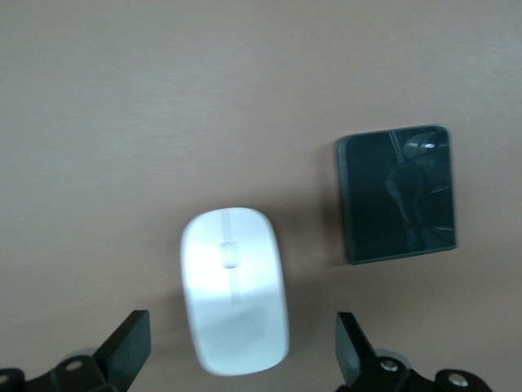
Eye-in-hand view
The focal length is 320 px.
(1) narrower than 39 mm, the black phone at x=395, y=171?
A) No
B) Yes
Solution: A
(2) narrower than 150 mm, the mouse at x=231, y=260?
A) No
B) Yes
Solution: B
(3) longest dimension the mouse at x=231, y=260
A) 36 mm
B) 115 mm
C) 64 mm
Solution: B
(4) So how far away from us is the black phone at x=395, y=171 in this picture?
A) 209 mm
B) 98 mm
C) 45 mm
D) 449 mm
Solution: A
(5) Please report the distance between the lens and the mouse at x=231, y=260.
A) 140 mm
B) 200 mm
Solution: B
